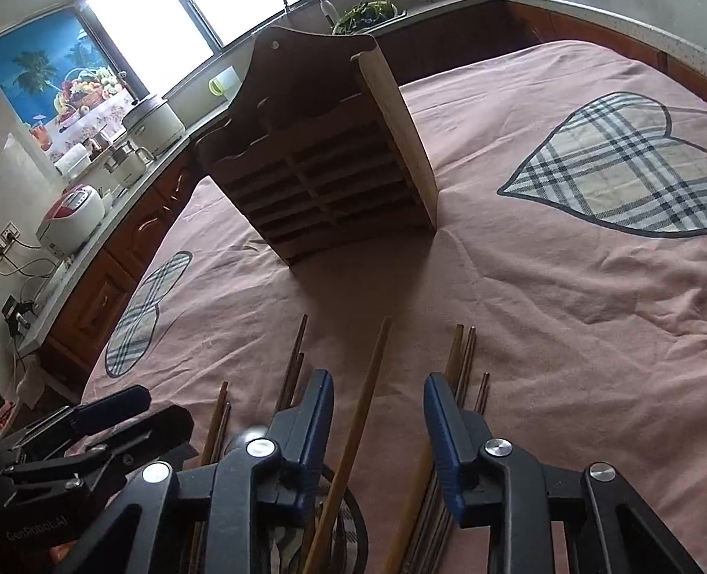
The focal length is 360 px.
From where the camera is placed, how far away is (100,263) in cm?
96.8

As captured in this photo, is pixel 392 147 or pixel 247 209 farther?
pixel 247 209

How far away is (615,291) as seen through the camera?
0.15m

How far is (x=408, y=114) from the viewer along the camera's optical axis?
24.7cm

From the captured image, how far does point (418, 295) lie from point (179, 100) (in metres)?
2.30

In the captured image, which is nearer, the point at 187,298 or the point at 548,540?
the point at 548,540

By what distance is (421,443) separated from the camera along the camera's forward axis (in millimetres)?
157

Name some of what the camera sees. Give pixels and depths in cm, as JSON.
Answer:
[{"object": "bamboo chopstick", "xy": [354, 434], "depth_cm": 17.5}]

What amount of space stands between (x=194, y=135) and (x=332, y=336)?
1569 mm

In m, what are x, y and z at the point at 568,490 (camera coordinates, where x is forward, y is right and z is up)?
(0.063, 0.050, -0.048)

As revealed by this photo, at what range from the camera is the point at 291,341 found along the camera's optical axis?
249 millimetres

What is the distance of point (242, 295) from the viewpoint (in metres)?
0.32

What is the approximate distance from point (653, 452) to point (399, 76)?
1.36m

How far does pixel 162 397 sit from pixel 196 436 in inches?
2.97

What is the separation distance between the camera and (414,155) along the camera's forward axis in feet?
0.79

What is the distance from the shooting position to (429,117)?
1.291ft

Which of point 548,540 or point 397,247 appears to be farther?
point 397,247

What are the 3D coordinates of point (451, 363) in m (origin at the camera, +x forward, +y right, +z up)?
(0.176, 0.050, -0.039)
